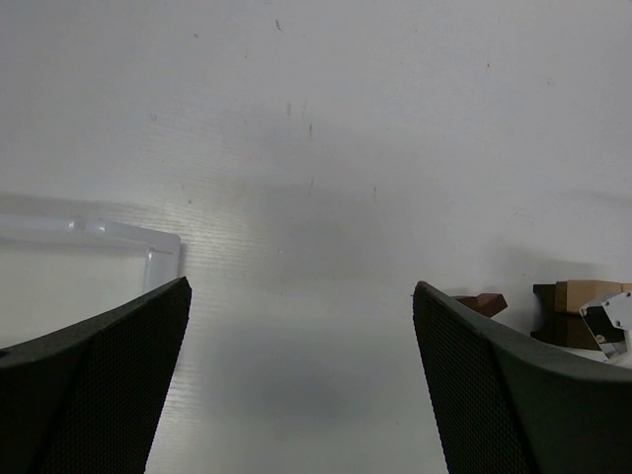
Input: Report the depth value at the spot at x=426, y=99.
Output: Estimated at 40.9 cm.
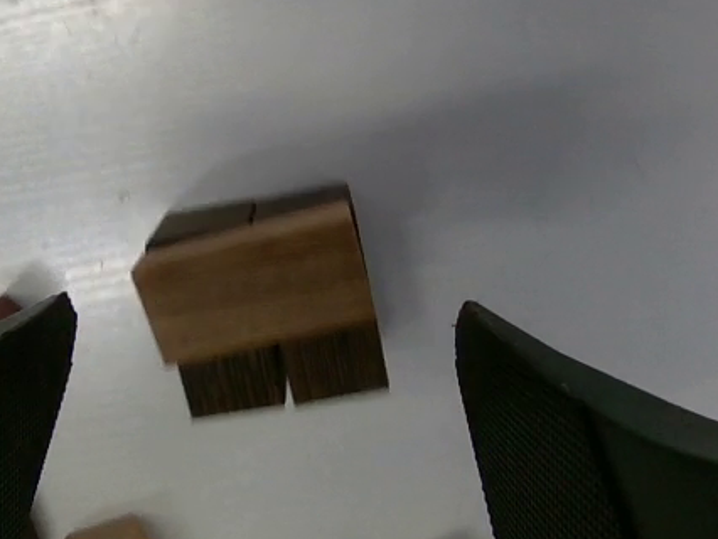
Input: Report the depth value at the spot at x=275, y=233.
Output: Estimated at 16.5 cm.
